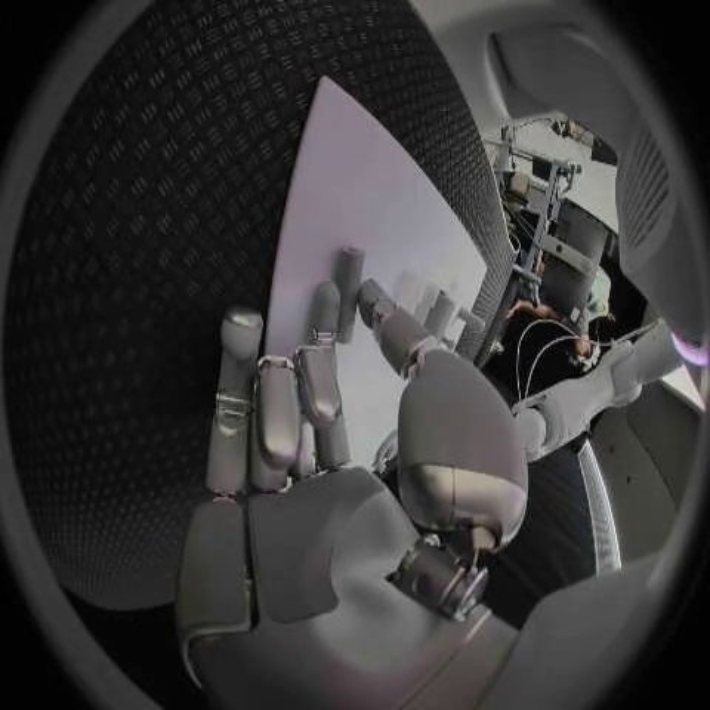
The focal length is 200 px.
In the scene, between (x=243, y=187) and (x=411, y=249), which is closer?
(x=243, y=187)

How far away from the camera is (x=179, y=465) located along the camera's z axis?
0.336 ft

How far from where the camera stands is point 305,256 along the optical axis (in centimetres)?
10.1

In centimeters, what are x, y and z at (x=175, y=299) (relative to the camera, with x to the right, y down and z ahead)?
(-8.1, -2.0, 7.0)

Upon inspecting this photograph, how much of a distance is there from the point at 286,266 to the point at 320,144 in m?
0.054

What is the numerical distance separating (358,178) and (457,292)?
21.2cm

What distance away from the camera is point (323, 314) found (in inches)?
4.62

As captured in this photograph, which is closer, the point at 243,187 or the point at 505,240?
the point at 243,187

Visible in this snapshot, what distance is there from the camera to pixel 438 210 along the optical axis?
15.4 centimetres

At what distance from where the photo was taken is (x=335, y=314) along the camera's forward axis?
4.71 inches

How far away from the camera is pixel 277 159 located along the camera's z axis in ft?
0.236

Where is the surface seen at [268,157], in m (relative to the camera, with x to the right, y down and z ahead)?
(-0.037, -0.072, 0.069)

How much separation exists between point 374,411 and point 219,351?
193 millimetres

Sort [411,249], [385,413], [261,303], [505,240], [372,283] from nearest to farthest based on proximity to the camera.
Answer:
[261,303]
[372,283]
[411,249]
[385,413]
[505,240]

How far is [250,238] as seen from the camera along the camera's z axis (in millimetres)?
82

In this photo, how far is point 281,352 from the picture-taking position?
0.118 metres

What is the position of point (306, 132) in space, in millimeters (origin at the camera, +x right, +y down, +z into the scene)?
(-20, -84, 70)

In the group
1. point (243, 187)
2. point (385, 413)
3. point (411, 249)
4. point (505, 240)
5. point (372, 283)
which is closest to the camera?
point (243, 187)

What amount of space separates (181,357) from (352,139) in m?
0.131

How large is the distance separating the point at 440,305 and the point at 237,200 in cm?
17.6

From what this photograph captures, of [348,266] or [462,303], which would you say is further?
[462,303]

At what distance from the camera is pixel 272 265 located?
0.096 meters

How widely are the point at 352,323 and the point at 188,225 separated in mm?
107
